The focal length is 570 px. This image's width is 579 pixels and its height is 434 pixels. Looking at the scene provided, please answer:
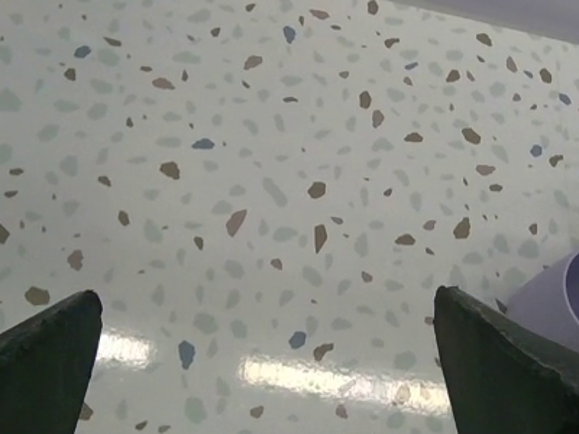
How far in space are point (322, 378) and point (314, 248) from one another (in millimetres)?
109

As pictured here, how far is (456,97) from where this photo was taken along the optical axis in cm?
57.2

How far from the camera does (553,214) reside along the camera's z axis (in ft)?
1.776

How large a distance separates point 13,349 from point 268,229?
38.6 centimetres

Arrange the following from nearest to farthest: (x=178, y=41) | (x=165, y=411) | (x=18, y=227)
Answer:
1. (x=165, y=411)
2. (x=18, y=227)
3. (x=178, y=41)

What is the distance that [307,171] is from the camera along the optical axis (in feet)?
1.689

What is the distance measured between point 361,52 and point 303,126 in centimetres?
11.1

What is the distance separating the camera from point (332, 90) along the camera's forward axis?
0.550 m

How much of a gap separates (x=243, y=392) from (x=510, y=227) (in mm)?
288

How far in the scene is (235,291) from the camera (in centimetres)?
46.4

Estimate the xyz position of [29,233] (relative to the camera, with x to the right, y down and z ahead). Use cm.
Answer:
(-20.8, 1.3, 45.4)

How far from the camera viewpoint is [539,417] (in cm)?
8.7

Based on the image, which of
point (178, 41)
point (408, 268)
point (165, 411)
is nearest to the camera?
point (165, 411)

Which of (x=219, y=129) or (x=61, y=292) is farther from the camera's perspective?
(x=219, y=129)

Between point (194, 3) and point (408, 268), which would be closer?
point (408, 268)

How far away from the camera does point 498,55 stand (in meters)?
0.602

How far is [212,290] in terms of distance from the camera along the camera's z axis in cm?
46.2

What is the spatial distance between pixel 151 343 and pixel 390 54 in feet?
1.203

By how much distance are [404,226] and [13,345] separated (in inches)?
17.10

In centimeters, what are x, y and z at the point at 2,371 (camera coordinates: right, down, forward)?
(-4.9, 2.7, 9.8)

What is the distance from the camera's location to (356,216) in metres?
0.506

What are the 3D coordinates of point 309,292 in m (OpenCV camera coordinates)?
(0.017, 0.063, 0.474)

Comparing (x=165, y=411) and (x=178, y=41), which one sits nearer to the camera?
(x=165, y=411)
